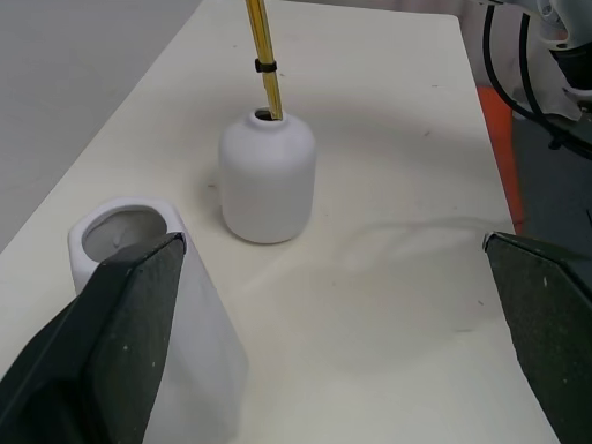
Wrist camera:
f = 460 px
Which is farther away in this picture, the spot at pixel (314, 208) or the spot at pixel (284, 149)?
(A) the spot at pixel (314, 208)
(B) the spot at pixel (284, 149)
(A)
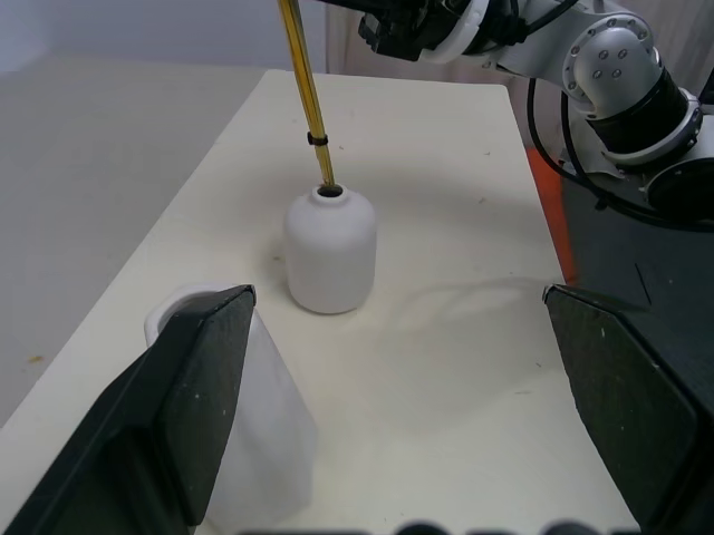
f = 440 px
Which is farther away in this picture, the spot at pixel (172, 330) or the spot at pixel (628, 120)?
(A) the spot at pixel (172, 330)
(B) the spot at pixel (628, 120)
(B)
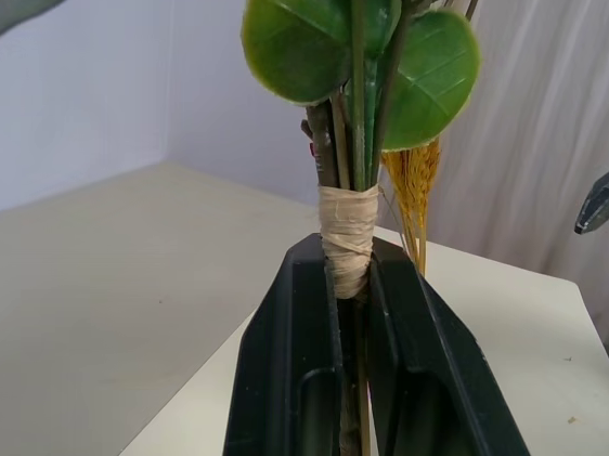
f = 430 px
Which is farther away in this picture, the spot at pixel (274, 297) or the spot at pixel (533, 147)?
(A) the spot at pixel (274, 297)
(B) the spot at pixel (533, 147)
(B)
